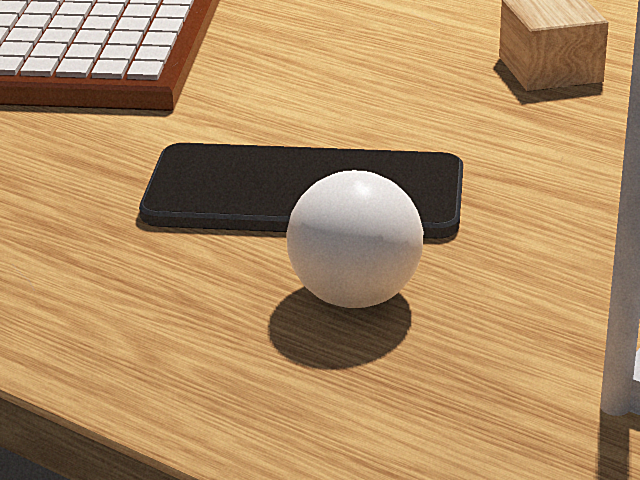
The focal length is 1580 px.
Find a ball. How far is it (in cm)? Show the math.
Location: (354, 239)
Endpoints: (286, 239), (422, 239)
Size in pixels = 422 - 286 = 136 px
True size ≈ 5.5 cm
Distance from the camera = focal length · true size / size in pixels = 1580 · 5.5 / 136 = 63.9 cm
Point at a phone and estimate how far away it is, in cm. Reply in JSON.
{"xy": [281, 179], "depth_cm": 74.1}
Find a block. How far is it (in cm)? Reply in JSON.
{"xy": [553, 42], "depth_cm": 82.4}
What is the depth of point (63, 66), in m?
0.832
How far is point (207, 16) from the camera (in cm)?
90.7
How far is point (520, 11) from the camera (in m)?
0.837
